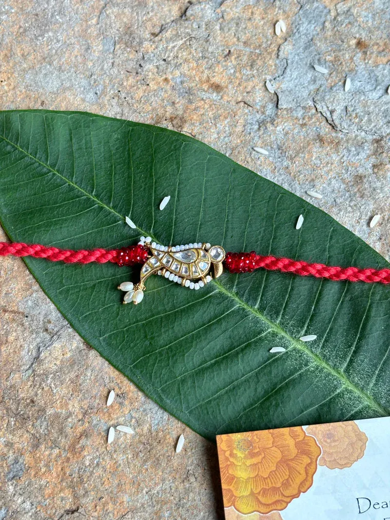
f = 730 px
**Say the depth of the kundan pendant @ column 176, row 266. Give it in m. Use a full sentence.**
The range from the camera to the kundan pendant @ column 176, row 266 is 0.274 metres.

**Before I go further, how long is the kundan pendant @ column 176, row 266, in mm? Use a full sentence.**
The real-world length of the kundan pendant @ column 176, row 266 comes to approximately 41 millimetres.

